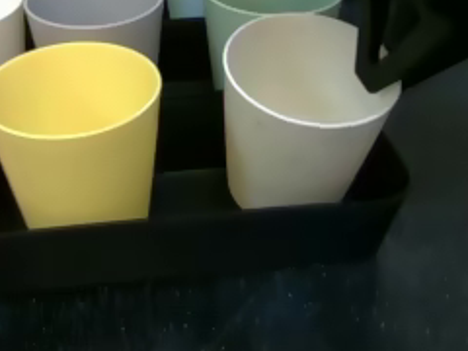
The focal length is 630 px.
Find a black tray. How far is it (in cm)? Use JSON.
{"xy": [199, 236], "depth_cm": 26.5}
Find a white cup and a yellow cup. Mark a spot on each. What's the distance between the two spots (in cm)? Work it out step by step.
White cup: at (309, 75), depth ≈ 28.9 cm
Yellow cup: at (71, 94), depth ≈ 29.8 cm
Offset in the image plane ≈ 11.0 cm
Depth offset = 29.8 - 28.9 = 0.9 cm
Total distance = √(offset in the image plane² + depth offset²) = √(11.0² + 0.9²) = 11.0 cm
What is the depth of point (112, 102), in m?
0.295
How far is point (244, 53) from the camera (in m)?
0.281
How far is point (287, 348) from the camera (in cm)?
25.2
